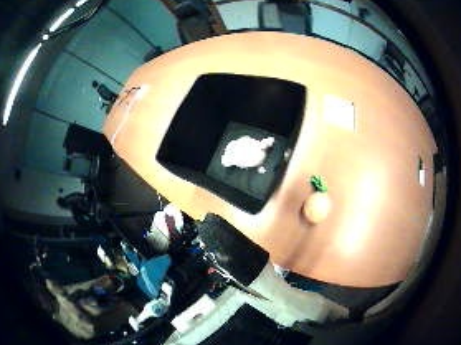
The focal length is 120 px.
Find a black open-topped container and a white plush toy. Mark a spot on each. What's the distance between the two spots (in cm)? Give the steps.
Black open-topped container: pixel (225, 108), depth ~ 44.8 cm
White plush toy: pixel (243, 152), depth ~ 42.1 cm
Offset in the image plane ~ 18.7 cm
Depth offset = 44.8 - 42.1 = 2.7 cm
Straight-line distance = sqrt(offset in the image plane**2 + depth offset**2) = sqrt(18.7**2 + 2.7**2) = 18.9 cm
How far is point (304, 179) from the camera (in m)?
0.400
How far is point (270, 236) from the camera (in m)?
0.410
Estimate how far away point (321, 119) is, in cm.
40.1
